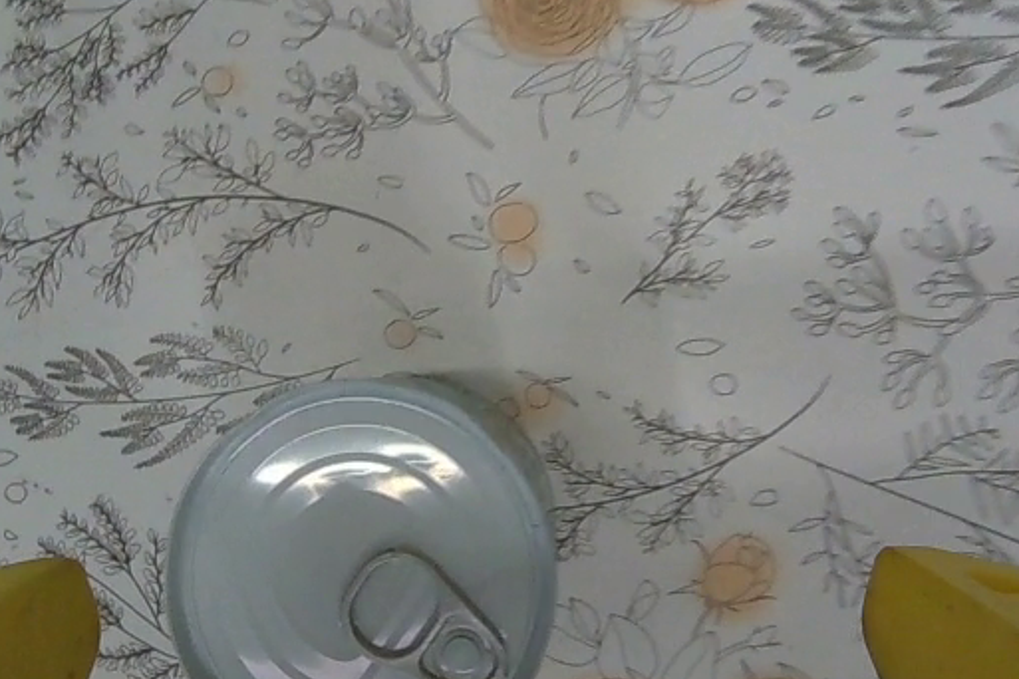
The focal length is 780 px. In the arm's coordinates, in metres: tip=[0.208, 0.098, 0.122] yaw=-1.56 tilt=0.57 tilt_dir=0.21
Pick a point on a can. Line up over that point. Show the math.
Can: pixel (362, 556)
Spot straight below the gripper: (512, 525)
Error right in the picture ≈ -0.028 m
Error up in the picture ≈ -0.006 m
Picture right, in the arm's axes = (cos(yaw), sin(yaw)) = (cos(-1.56), sin(-1.56)) = (0.011, -1.000)
Picture up, in the arm's axes = (-sin(yaw), cos(yaw)) = (1.000, 0.011)
Move = error right * picture right + error up * picture up = -0.028 * (0.011, -1.000) + (-0.006) * (1.000, 0.011) = (-0.006, 0.028) m
Target = tip + move = (0.208, 0.098) + (-0.006, 0.028) = (0.202, 0.126) m
Length of the move = sqrt((-0.006)^2 + 0.028^2) = 0.029 m
Already lined up (within 0.02 m)? 0.029 >= 0.02, so no
